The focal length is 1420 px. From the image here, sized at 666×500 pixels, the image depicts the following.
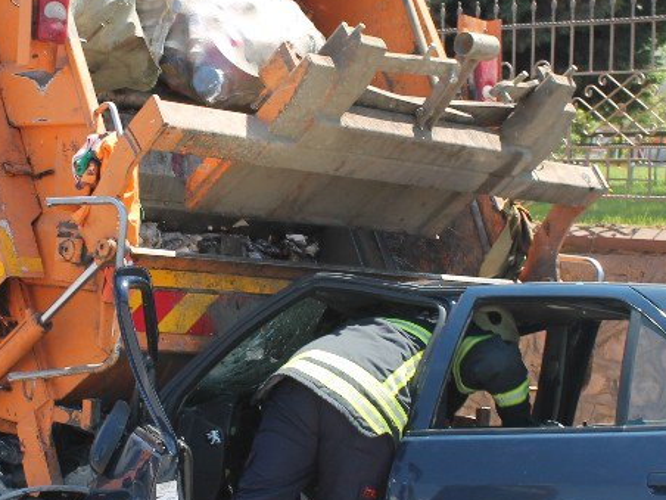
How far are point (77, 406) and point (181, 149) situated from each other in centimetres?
101

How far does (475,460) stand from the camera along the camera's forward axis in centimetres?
422

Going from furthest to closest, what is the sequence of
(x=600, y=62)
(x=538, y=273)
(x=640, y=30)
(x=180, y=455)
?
(x=640, y=30) > (x=600, y=62) > (x=538, y=273) > (x=180, y=455)

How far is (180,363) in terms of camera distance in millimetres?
5122

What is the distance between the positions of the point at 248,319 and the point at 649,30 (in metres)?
7.77

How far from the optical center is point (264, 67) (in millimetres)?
5023

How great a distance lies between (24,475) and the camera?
5.07 meters

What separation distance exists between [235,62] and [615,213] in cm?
412

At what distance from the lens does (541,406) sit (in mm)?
5007

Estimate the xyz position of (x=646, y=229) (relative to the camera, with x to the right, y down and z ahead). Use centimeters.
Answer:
(175, -11, 809)

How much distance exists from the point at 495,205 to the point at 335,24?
3.73 feet

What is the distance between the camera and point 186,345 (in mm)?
5050

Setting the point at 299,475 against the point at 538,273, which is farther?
the point at 538,273

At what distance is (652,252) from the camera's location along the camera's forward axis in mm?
7973

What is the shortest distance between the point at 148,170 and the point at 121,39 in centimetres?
50

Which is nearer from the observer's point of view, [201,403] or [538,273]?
[201,403]

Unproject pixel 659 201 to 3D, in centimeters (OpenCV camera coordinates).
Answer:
(197, -29, 874)

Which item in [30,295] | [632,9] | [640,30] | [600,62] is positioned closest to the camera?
[30,295]

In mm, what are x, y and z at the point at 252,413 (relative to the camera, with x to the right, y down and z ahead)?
(-272, 555, 4794)

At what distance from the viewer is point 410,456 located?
169 inches

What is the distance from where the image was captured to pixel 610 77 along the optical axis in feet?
29.3

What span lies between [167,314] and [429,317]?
0.96 m

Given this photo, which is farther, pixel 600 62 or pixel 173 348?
pixel 600 62
